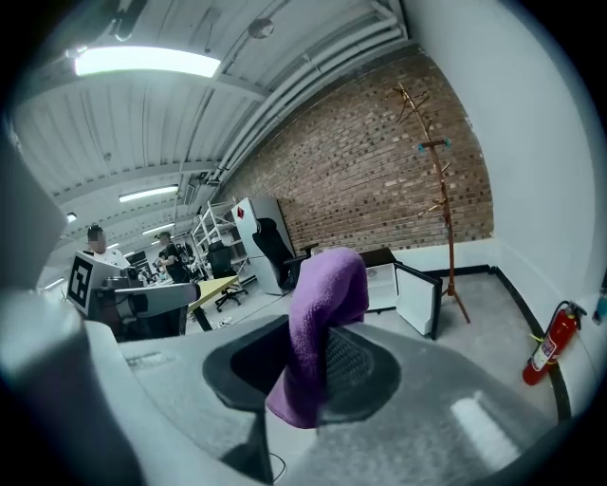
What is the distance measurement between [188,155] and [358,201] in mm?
3036

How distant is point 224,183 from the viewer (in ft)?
10.353

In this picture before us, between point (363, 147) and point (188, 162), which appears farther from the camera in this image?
point (188, 162)

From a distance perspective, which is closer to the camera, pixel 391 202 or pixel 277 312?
pixel 391 202

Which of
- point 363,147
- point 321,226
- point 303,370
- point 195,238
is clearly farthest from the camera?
point 195,238

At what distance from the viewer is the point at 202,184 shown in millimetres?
2810

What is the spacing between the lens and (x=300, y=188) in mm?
1942

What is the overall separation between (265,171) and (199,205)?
124.87 inches

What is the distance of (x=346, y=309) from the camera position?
0.101 metres

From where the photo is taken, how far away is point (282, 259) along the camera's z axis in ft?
4.970

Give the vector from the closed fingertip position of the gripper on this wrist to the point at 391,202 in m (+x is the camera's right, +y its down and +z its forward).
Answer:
(0.910, -0.493, 1.231)

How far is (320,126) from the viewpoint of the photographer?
4.798ft

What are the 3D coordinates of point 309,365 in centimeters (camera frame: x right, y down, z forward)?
(0.3, 8.4, 8.2)

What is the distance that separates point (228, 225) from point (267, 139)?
6.230 feet

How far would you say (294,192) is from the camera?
2016 mm

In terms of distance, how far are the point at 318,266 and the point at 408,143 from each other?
167.3 cm

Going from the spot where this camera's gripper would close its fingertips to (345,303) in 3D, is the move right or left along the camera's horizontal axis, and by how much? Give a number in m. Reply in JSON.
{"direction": "right", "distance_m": 0.038}

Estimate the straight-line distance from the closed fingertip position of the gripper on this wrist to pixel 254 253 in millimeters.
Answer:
2084

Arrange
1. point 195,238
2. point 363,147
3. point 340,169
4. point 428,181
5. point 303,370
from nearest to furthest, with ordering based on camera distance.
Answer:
point 303,370
point 428,181
point 363,147
point 340,169
point 195,238

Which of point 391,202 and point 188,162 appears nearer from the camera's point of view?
point 391,202

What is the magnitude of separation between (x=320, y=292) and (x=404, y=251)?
1.699 metres

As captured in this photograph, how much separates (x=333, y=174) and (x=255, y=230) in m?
1.230

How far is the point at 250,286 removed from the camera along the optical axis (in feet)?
9.498

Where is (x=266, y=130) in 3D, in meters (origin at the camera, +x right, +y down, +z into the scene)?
(-0.597, -1.796, 1.867)

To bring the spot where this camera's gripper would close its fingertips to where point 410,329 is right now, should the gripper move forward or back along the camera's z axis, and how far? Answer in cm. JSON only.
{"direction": "forward", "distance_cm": 69.0}

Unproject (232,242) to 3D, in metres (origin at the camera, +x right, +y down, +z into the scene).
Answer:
(-1.628, -0.047, 3.033)

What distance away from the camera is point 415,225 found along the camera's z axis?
125.4cm
